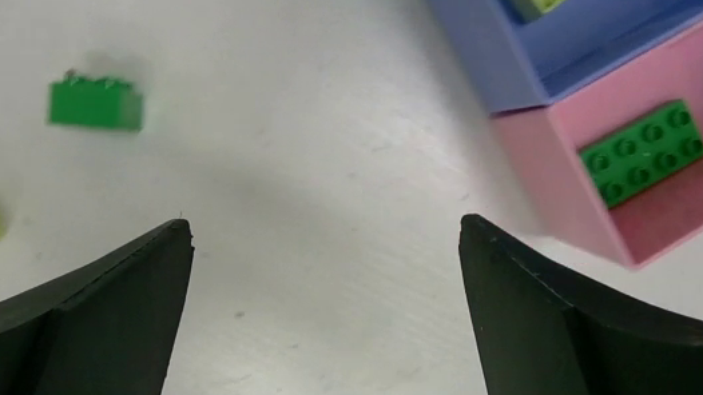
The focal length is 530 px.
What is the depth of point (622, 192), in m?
0.264
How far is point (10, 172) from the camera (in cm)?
26.1
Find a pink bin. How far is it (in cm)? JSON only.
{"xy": [544, 139], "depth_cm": 21.9}
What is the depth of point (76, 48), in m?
0.262
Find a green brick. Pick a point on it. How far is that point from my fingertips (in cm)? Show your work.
Where the fingertips would meet: pixel (324, 228), depth ≈ 14.9 cm
Green brick: pixel (659, 143), depth ≈ 26.7 cm
Ahead = object depth − fingertip depth = 26.7 − 14.9 = 11.8 cm
Right of the fingertips ≈ 16.6 cm
Down from the fingertips ≈ -2.8 cm
Total distance = √(ahead² + right² + down²) = √(11.8² + 16.6² + (-2.8)²) = 20.6 cm
